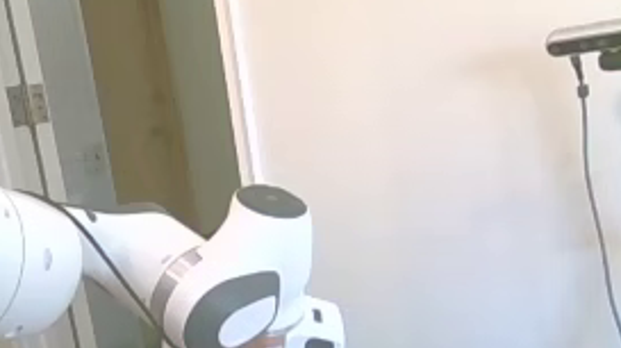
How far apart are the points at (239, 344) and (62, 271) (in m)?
0.24
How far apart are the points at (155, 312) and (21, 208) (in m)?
0.22
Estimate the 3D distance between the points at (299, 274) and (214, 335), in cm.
11.3
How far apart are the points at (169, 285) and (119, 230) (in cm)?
7.9
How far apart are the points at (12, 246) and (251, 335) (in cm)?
29.1
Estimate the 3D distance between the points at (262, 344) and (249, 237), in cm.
13.3
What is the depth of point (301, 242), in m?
0.84
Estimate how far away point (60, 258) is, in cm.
61.6
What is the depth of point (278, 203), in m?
0.83
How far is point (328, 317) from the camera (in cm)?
95.0
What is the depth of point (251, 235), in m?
0.81
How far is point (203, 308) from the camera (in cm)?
78.0
